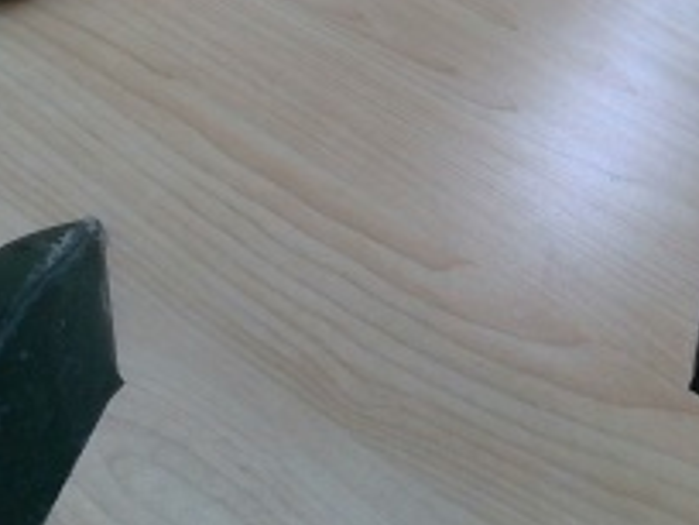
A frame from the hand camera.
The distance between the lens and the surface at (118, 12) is 30.7 cm.
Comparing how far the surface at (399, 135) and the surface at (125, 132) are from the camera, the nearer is the surface at (125, 132).
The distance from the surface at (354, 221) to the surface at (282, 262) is 3.5 cm.
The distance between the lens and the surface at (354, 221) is 28.0 cm.
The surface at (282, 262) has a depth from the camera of 26.1 cm.
